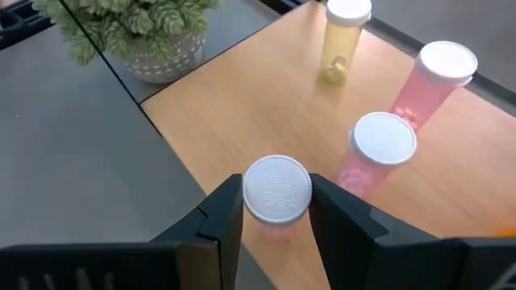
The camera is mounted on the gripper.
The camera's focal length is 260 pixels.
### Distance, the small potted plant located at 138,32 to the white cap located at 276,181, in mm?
181

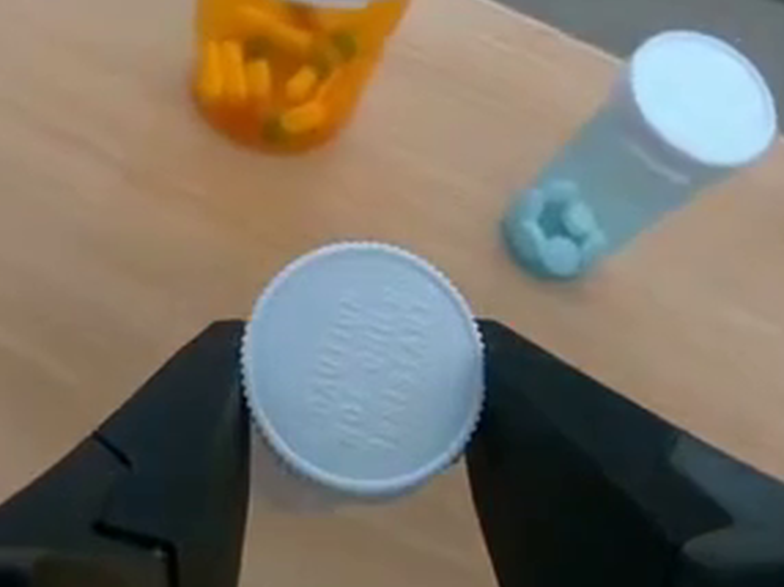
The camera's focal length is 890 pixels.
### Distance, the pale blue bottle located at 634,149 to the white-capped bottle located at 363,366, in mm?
80

